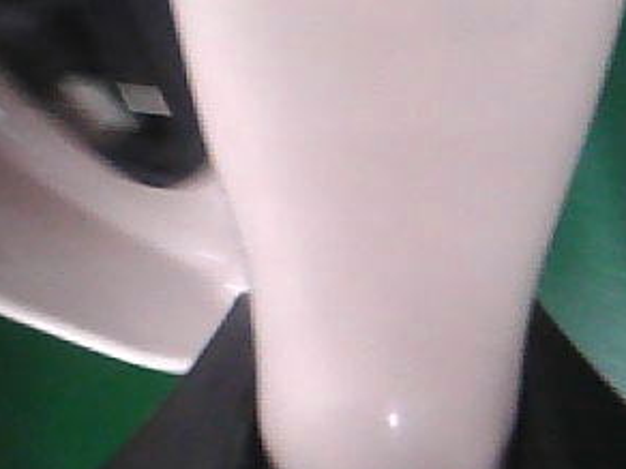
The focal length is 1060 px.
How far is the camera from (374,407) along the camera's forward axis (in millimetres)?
92

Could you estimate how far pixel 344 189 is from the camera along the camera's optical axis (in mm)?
87

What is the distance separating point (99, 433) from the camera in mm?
263

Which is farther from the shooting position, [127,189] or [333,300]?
[127,189]

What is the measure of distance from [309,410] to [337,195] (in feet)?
0.064

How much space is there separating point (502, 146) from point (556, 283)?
14.9cm

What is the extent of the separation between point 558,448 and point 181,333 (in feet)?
0.439

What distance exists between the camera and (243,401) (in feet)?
0.315

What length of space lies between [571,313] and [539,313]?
125 millimetres

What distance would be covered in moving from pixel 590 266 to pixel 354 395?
0.146 m

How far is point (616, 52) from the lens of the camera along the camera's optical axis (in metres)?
0.212

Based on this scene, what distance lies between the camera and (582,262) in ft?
0.744

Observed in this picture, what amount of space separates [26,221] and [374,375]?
0.449 ft

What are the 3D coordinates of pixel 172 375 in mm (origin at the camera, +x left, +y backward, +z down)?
(32, -254, 32)

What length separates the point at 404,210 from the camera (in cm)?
8.7

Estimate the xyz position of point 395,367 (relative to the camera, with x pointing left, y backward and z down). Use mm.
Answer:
(-7, -91, 11)

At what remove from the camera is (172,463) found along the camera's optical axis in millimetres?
86

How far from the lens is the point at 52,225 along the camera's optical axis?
0.215 meters

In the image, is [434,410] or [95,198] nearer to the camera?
[434,410]

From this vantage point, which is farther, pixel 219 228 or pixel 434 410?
pixel 219 228

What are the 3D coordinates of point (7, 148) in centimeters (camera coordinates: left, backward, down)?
(6.7, -23.8, -1.9)
